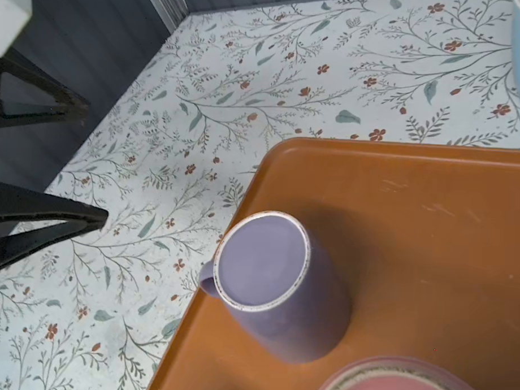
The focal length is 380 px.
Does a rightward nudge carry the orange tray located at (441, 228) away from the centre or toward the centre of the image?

away from the centre

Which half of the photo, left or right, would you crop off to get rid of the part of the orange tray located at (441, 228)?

right

